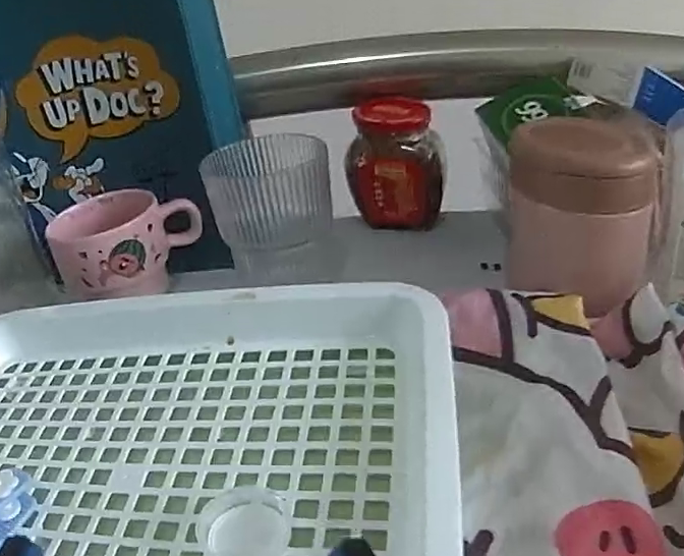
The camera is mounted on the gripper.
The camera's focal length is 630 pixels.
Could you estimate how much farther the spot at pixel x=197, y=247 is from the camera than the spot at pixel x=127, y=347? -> 10.4 cm
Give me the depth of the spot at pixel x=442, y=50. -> 50.8 cm
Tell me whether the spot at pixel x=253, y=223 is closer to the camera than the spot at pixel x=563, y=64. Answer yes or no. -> yes
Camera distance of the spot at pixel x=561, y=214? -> 33.6 cm
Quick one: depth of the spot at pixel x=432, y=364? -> 29.7 cm
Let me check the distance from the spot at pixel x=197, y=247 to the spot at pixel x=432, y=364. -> 24.4 cm
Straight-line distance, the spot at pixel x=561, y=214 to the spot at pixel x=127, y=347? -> 27.1 cm
